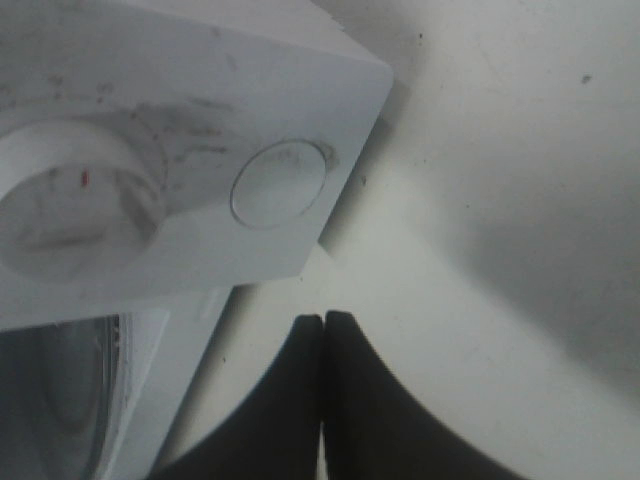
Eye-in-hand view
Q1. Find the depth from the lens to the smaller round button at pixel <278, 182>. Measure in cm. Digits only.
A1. 16

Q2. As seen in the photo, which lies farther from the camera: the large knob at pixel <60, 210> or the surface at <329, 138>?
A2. surface at <329, 138>

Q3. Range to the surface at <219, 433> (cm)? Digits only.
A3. 7

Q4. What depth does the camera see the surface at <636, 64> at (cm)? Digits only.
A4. 12

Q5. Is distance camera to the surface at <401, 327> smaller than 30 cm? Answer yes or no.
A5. yes

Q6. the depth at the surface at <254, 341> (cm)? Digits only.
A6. 26

